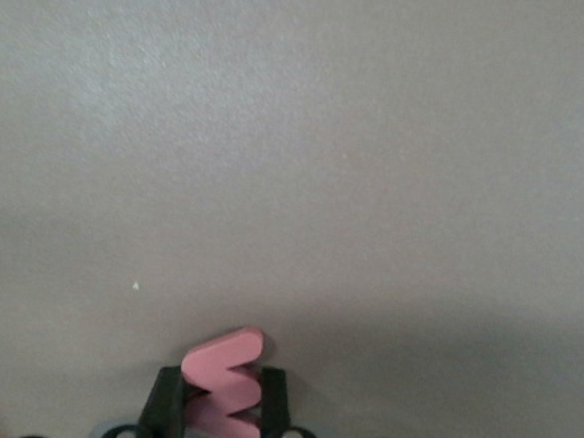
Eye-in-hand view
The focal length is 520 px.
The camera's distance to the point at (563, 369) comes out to 158 millimetres.
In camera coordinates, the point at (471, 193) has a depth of 157 millimetres.
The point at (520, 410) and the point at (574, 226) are 57 millimetres apart.
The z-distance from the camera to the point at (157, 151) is 159 millimetres.
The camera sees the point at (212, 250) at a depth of 159 millimetres.
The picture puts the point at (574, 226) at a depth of 157 millimetres.
